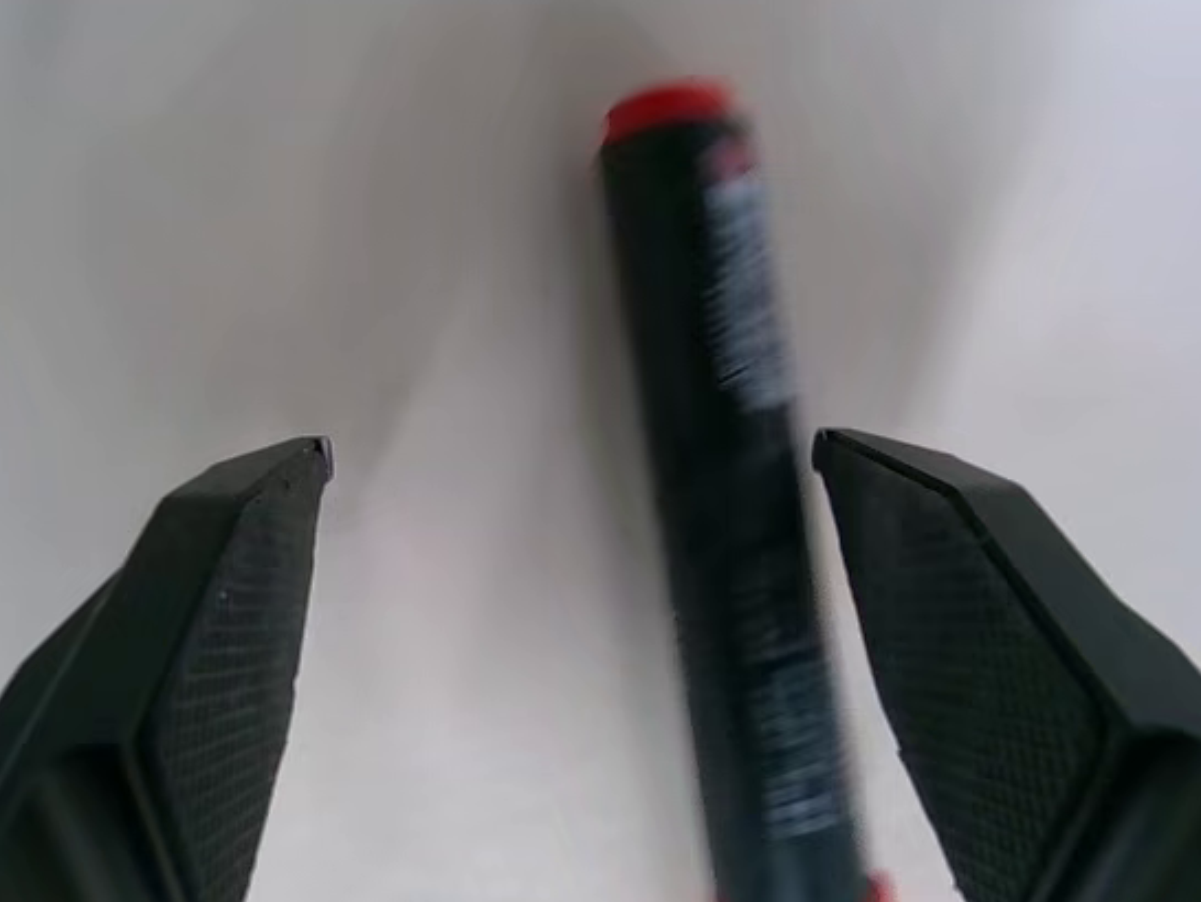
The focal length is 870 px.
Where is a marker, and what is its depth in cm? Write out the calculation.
Location: (685, 192)
Edges: (660, 522), (801, 497)
Apparent size = sqrt((801 - 660)^2 + (522 - 497)^2) = 143 px
Actual size: about 1.6 cm
Depth = focal length * actual size / apparent size = 870 * 1.6 / 143 = 9.7 cm
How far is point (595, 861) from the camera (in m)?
0.109
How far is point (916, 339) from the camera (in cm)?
11.3
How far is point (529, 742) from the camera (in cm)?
10.9
